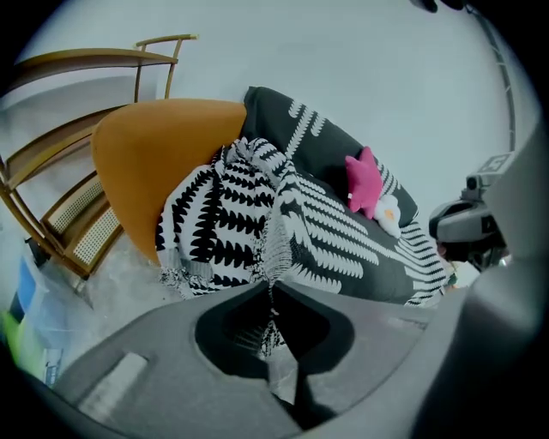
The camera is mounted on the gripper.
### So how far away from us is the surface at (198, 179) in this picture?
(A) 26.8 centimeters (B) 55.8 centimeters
A

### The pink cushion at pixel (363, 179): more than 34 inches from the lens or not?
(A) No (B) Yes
A

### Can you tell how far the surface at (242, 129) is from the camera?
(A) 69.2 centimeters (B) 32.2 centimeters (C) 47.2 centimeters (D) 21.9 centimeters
C

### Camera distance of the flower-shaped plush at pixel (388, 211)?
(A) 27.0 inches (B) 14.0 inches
A

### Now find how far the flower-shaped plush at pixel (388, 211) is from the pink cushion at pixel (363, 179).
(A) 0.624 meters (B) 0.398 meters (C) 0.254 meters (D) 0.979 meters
B

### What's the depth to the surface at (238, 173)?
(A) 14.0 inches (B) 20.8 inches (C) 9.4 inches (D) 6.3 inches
A

